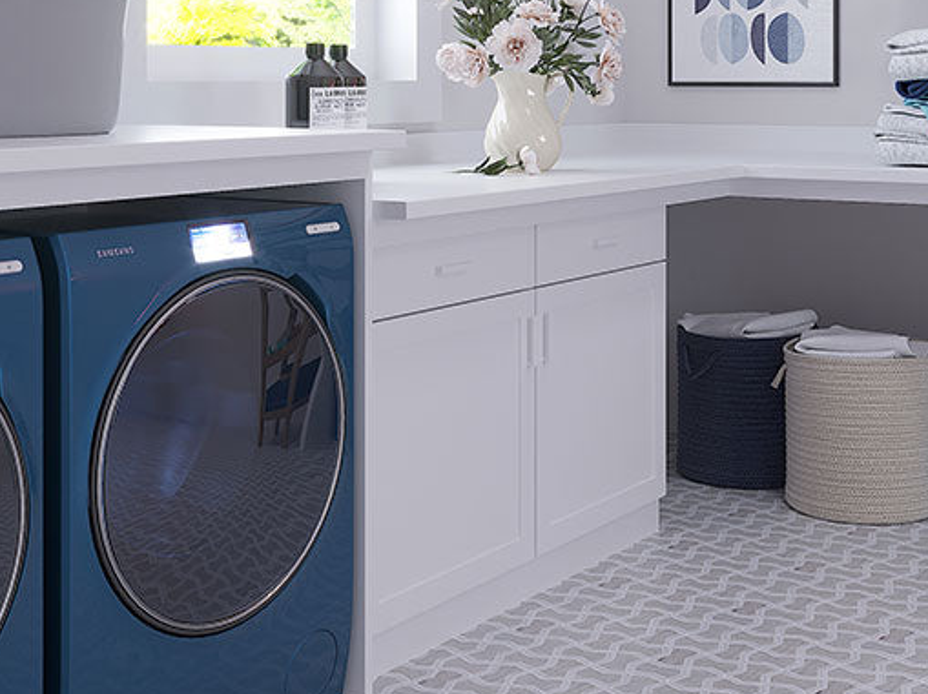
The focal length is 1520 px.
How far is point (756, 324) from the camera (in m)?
3.810
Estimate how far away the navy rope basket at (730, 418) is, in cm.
371.3
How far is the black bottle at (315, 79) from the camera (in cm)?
279.5
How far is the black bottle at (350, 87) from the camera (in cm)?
282.0
